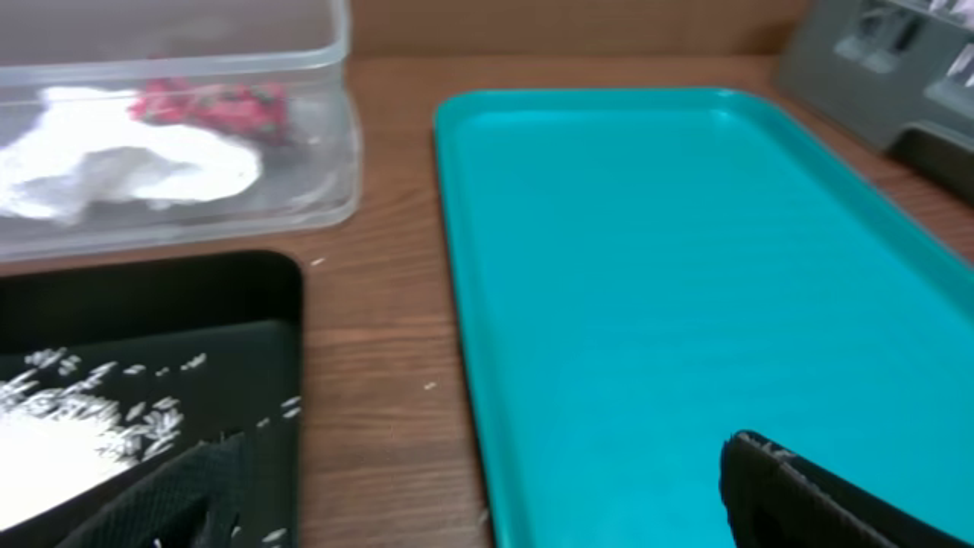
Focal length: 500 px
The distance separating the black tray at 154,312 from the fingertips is 21.7 cm.
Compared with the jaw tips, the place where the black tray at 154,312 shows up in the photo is higher.
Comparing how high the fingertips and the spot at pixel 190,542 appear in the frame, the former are higher.
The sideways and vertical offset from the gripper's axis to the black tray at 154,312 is 16.3 cm left and 4.8 cm down.
